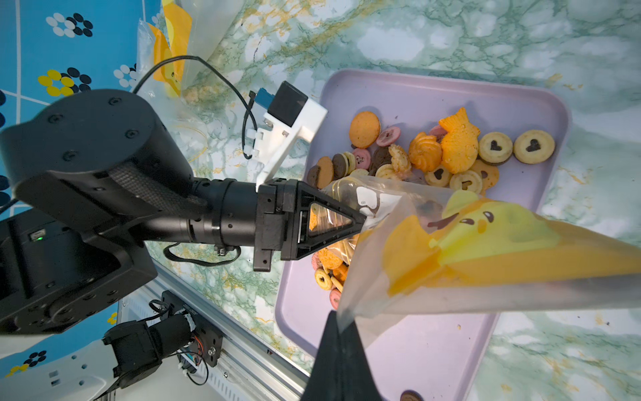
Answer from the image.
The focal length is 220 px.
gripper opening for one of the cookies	0.035 meters
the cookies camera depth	0.234 meters
